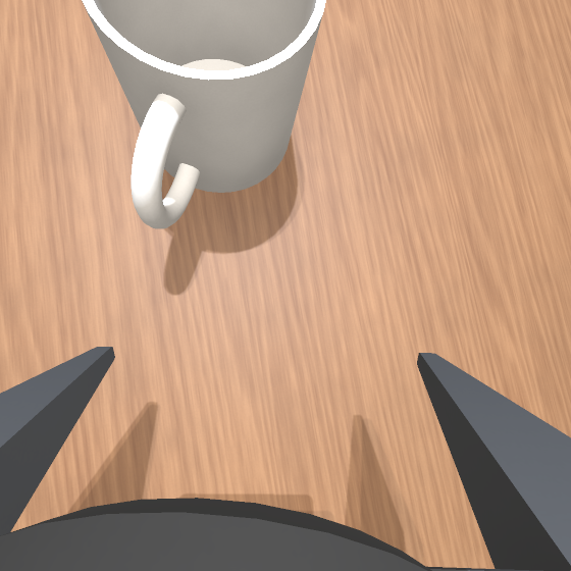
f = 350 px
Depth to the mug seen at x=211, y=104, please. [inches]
4.6
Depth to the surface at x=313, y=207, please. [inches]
7.6
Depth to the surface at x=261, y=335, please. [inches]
7.0
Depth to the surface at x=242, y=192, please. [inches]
7.4
